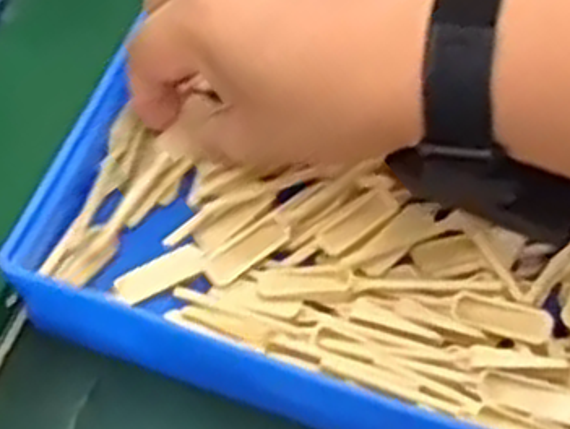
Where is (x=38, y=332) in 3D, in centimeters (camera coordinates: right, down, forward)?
(-9.4, 4.5, 44.0)

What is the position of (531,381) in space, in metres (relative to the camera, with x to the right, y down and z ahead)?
(0.086, 0.058, 0.417)

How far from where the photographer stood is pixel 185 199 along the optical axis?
0.467m

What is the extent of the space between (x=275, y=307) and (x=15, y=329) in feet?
0.324

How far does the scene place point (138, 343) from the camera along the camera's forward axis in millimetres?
413

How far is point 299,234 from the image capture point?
0.453 metres

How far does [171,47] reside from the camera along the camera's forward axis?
41.0cm

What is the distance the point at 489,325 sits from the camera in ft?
1.418

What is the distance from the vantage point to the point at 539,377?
41.8 cm

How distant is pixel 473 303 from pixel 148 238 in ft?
0.414

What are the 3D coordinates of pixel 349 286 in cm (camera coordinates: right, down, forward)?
(2.4, 2.7, 43.8)

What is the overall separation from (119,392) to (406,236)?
0.125 metres

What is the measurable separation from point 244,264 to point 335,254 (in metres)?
0.035

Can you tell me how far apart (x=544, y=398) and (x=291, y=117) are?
0.131m

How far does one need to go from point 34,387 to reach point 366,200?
0.146 metres

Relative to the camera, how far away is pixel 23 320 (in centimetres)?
43.9

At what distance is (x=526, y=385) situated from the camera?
415 mm

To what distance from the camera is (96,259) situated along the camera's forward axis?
43.9cm
